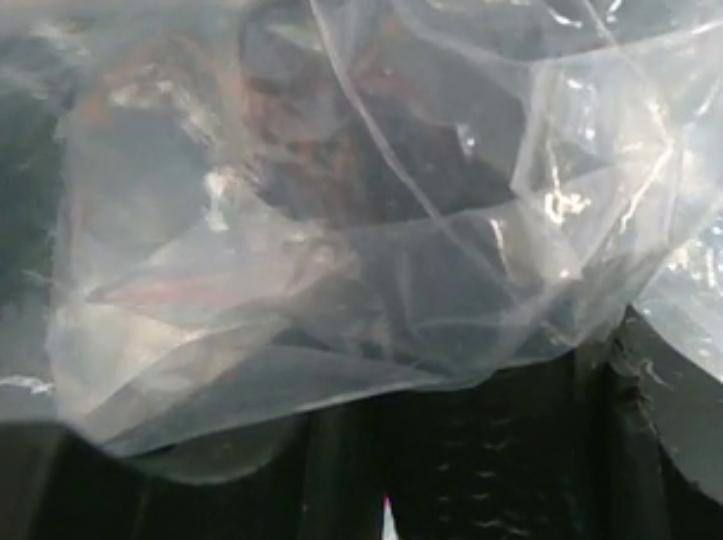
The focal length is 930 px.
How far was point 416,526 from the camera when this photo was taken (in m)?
0.101

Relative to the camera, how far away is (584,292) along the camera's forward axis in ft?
0.318

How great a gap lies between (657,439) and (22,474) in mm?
57

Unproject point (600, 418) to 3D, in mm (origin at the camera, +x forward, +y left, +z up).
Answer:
(85, -22, -14)

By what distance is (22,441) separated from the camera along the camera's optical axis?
0.122 feet

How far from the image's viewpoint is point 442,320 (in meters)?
0.095

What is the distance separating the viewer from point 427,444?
3.81 inches

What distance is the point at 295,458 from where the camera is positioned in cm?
7.5

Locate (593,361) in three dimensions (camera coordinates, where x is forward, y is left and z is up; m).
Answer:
(0.098, -0.025, -0.010)

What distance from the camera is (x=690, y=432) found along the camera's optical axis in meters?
0.079

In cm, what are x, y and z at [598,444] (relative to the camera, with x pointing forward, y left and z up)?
(7.8, -2.0, -1.5)

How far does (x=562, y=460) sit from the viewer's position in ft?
0.317

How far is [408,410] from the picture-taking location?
99mm
